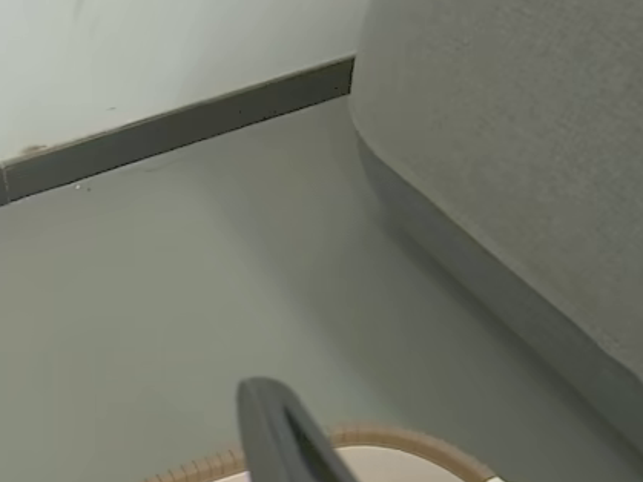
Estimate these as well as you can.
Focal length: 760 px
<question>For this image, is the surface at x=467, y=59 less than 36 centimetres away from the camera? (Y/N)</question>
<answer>N</answer>
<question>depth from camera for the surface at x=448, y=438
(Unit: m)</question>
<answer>Approx. 0.585 metres</answer>
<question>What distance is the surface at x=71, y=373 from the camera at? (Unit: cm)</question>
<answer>Approx. 57.7 centimetres</answer>
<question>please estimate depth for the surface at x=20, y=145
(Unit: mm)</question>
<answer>Approx. 704 millimetres</answer>
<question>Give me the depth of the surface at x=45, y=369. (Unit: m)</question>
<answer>Approx. 0.575 metres</answer>
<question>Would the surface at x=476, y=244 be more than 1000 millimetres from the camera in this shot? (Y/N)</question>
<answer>N</answer>
